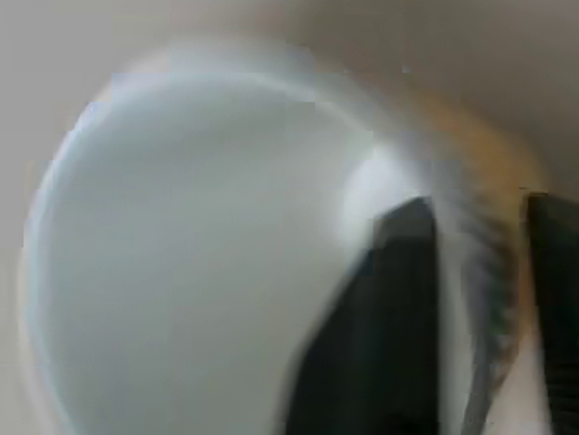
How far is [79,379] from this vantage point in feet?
0.407

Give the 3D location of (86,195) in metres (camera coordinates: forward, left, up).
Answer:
(0.126, 0.033, 0.004)

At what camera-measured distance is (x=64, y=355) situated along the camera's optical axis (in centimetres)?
12.5

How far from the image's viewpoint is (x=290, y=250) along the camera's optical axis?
0.156 m

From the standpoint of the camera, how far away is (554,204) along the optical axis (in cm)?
8.4

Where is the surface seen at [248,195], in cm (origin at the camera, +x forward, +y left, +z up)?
(14.6, 0.8, 0.5)

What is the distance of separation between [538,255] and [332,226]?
8.3cm

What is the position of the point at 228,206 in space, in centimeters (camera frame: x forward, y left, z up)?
(14.4, 1.1, 0.2)

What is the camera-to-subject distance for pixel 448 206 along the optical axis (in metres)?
0.090

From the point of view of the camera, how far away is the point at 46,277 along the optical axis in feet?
0.418

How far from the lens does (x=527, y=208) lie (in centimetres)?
8.6

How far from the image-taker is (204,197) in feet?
0.454

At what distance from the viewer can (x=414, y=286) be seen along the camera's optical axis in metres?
0.075
